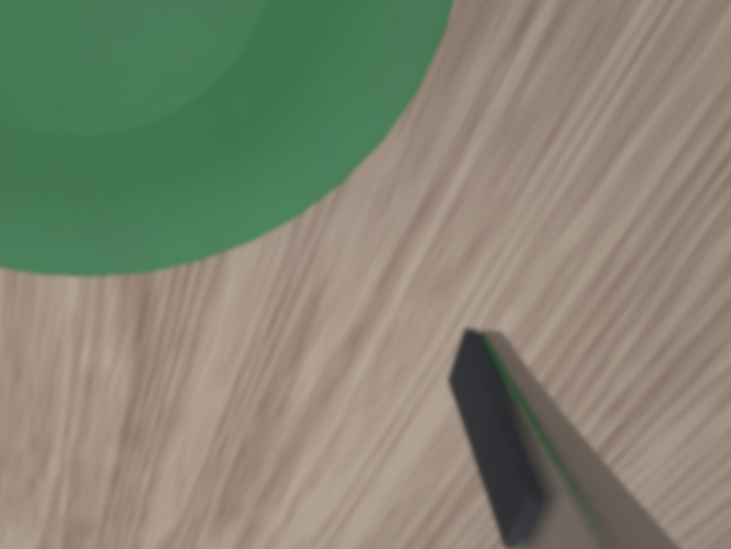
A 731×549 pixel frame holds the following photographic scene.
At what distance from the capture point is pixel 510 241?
1.051 feet

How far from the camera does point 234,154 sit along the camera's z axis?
25.8 cm

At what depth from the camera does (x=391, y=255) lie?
317 mm

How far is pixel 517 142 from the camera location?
0.947ft
